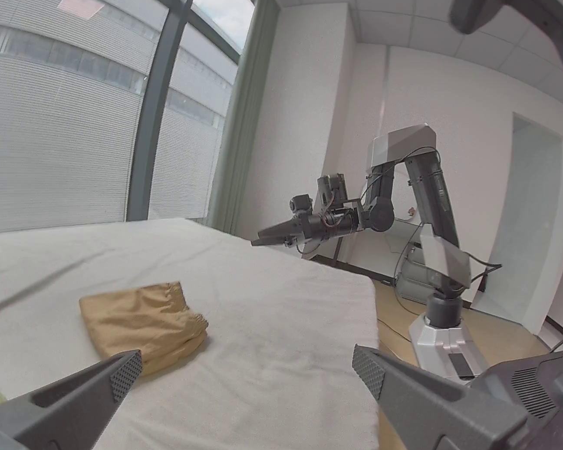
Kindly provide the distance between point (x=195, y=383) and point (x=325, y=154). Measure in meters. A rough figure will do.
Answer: I get 2.1 m.
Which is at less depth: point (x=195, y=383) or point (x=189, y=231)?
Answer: Point (x=195, y=383) is in front.
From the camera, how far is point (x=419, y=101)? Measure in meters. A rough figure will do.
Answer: About 2.3 m.
